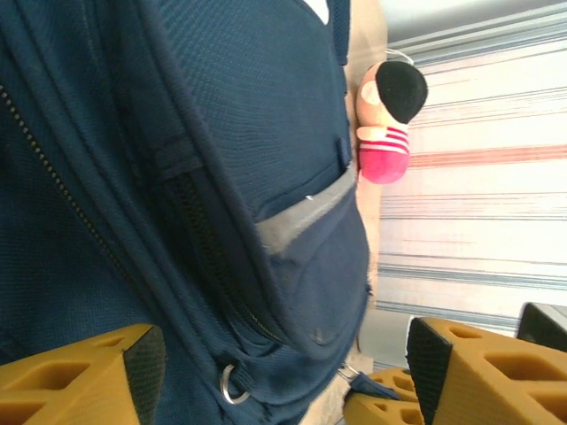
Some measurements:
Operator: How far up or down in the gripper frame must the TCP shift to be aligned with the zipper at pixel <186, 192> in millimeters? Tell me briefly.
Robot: 37 millimetres up relative to the gripper axis.
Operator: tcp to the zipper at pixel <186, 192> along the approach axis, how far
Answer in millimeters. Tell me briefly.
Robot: Close to 13 millimetres.
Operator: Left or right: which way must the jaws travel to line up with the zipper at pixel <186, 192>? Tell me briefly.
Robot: My answer: left.
